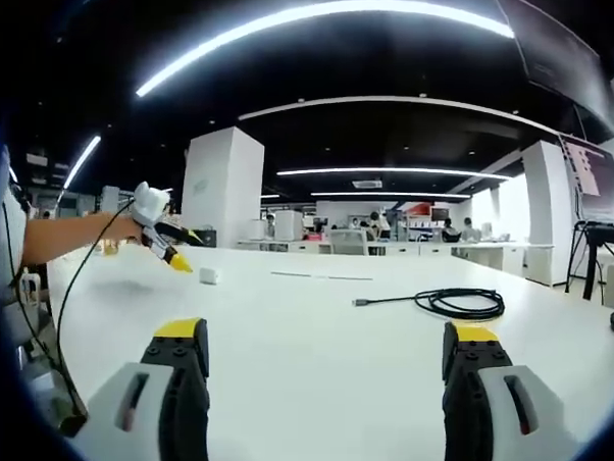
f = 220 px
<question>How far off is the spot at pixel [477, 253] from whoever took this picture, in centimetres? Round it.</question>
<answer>Close to 225 centimetres.</answer>
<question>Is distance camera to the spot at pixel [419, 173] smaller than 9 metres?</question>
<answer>yes</answer>
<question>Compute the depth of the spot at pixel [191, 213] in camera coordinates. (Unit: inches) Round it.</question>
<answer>About 128 inches from the camera.</answer>
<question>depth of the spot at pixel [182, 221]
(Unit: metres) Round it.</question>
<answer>The depth is 3.32 metres.</answer>
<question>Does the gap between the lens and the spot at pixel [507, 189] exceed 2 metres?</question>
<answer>yes</answer>
